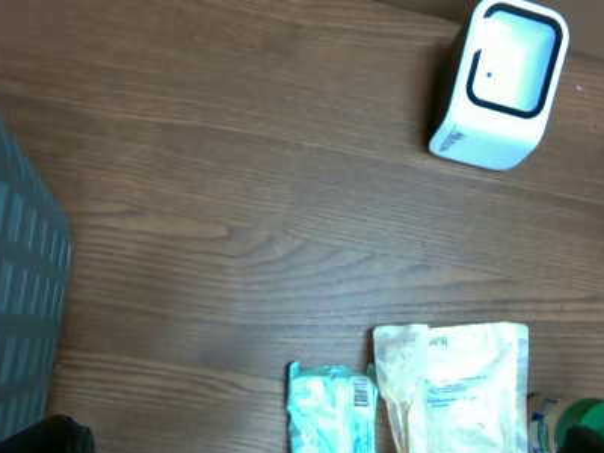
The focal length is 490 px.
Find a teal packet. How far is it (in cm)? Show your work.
Position in the image: (334, 393)
Edge pixels: (290, 443), (375, 443)
Apparent size = 375 - 290 = 85 px
True size ~ 6.9 cm
Distance = focal length * true size / apparent size = 490 * 6.9 / 85 = 39.8 cm
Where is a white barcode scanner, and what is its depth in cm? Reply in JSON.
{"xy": [508, 50], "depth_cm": 41.4}
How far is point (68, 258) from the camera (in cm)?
37.1
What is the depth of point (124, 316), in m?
0.41
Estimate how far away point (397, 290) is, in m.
0.45
